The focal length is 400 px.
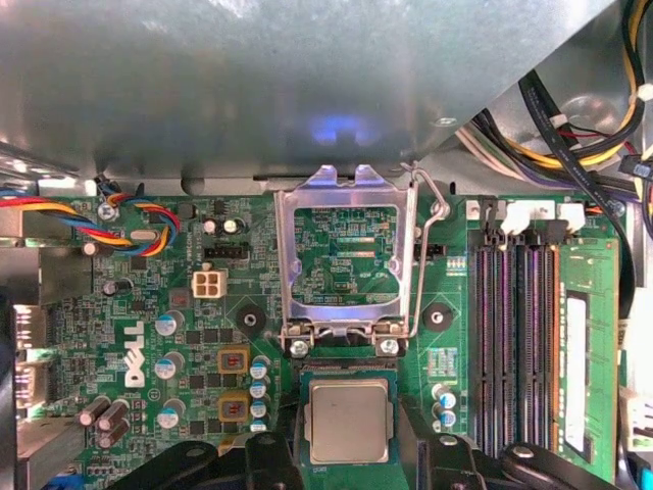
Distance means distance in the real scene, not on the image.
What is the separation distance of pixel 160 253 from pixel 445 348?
0.397ft

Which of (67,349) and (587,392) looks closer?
(587,392)

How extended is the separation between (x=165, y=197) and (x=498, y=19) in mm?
140

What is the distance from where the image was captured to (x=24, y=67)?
6.5 centimetres

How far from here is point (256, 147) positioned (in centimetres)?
12.0

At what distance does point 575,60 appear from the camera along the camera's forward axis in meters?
0.176

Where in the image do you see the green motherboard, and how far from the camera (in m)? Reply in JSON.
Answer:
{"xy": [204, 337], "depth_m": 0.160}

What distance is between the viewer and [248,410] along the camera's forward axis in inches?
6.09

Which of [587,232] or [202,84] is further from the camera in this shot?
[587,232]

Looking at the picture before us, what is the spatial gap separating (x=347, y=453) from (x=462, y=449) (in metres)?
0.059

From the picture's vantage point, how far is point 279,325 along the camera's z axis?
6.37 inches

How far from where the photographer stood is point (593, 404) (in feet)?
0.446

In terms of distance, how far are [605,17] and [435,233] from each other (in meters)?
0.123

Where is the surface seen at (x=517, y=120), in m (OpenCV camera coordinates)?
(0.083, -0.056, 0.174)

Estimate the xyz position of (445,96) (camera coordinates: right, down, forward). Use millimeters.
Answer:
(23, -30, 79)

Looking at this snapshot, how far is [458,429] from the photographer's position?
0.159 meters

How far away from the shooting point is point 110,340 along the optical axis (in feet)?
0.524

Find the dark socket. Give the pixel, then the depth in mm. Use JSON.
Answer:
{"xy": [347, 368], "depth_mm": 156}

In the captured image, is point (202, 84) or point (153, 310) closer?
point (202, 84)
